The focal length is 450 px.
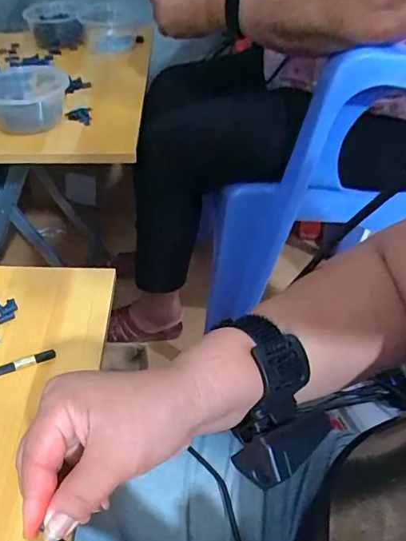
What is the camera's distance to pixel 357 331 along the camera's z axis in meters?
0.30

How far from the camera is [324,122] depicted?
0.69m

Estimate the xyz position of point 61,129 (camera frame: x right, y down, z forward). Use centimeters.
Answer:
(-23.4, -20.4, 76.2)

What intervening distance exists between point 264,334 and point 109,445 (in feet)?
0.39

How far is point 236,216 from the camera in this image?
0.82 meters

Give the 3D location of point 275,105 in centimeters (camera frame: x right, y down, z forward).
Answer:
(9.1, -22.6, 83.2)

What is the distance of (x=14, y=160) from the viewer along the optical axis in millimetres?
706

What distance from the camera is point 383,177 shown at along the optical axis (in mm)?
825

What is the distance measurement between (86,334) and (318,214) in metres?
0.49

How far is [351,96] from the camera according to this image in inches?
25.74

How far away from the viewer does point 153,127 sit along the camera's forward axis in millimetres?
869

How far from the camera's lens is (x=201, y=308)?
1170 mm

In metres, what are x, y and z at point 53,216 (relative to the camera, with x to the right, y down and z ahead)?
(-0.436, -0.134, 1.293)

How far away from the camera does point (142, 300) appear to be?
1105mm
